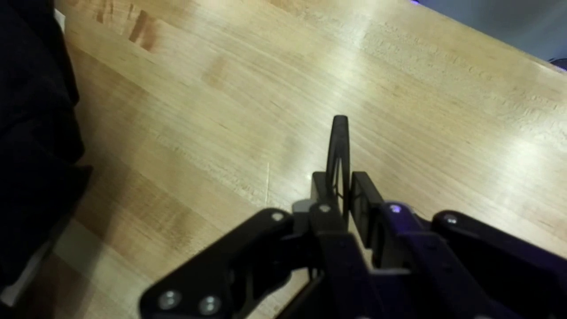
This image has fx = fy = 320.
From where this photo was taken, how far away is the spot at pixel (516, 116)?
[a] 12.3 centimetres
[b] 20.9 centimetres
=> [b]
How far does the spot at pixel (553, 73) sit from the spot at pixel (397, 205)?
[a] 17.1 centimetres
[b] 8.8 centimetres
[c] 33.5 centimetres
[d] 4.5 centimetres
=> [a]
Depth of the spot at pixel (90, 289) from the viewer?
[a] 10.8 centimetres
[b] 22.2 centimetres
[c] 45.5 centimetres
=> [b]
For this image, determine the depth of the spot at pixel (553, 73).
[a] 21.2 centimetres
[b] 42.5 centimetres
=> [a]
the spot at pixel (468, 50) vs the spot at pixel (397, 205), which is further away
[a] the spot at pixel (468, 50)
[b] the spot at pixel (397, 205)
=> [a]
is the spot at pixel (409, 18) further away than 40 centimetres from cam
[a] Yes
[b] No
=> [b]
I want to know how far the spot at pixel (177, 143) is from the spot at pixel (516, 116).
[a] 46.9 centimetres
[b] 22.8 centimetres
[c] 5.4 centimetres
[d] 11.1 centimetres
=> [b]
